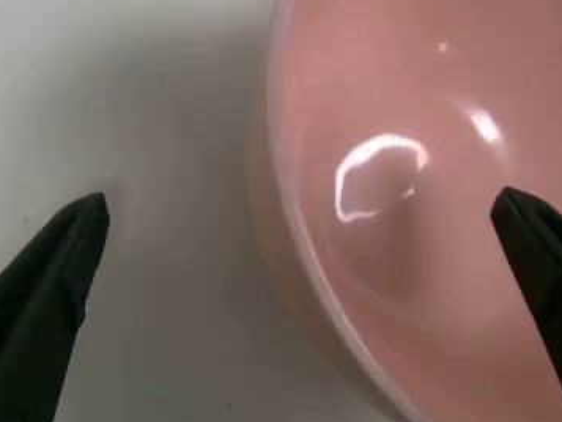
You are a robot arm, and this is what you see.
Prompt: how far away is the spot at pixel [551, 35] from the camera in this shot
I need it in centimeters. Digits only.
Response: 16.4

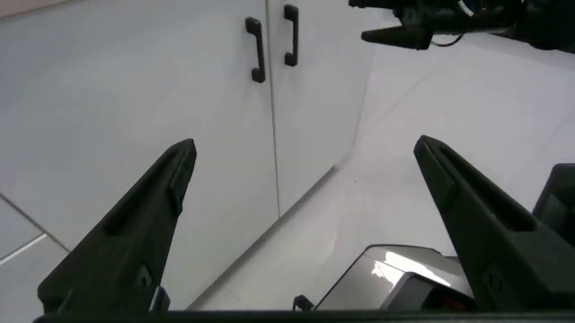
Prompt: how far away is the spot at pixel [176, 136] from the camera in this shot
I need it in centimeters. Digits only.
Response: 43.4

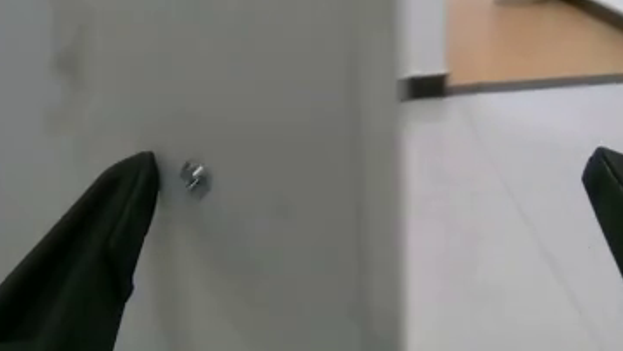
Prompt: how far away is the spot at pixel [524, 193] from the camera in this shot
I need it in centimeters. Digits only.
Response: 123.2

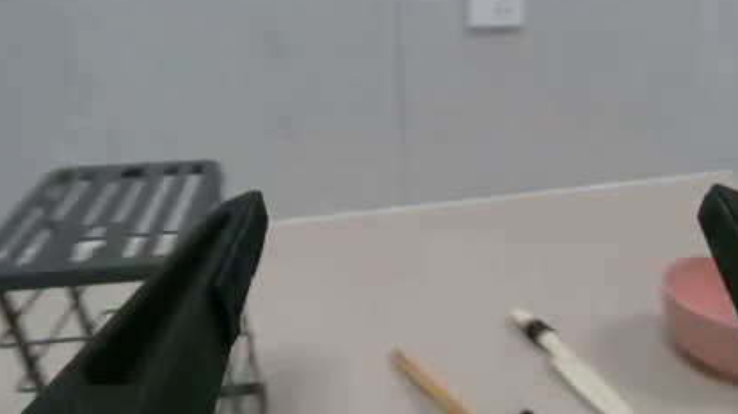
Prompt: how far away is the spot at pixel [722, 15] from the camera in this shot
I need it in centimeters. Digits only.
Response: 90.5

